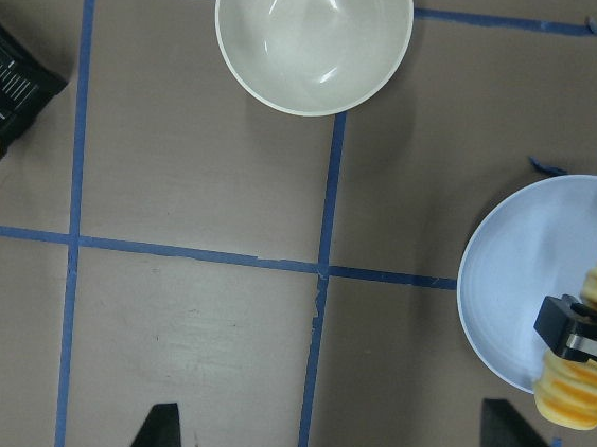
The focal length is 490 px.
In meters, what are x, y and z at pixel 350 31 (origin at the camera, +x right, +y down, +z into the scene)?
(0.045, -0.168, 0.435)

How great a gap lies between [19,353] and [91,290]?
99mm

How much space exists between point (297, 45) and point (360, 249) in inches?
7.60

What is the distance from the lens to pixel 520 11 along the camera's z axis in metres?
0.44

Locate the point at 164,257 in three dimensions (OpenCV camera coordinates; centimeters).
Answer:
(-12.8, 3.3, 46.7)

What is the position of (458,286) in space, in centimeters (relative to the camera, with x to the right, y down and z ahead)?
(14.1, 5.6, 43.5)

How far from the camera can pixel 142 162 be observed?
18.14 inches

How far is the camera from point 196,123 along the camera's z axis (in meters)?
0.46

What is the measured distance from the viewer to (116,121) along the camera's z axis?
0.46 m

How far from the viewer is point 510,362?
1.491 ft

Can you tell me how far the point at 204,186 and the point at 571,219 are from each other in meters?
0.34

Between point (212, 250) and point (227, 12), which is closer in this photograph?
point (227, 12)

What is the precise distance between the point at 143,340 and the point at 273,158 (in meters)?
0.22

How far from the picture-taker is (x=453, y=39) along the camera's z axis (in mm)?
444

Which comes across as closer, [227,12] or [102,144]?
[227,12]

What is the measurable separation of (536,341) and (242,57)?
1.210 ft

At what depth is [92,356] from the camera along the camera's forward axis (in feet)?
1.56

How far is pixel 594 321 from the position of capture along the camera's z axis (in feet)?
1.12

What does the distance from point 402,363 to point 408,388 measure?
25mm

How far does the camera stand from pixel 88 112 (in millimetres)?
458
